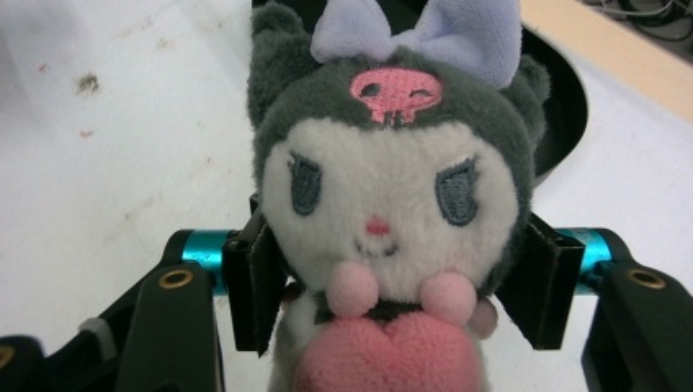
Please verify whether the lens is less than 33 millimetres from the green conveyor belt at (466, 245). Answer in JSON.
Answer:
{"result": null}
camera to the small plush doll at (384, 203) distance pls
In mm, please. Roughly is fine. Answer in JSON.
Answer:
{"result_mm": 61}
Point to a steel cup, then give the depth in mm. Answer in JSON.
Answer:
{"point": null, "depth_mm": null}
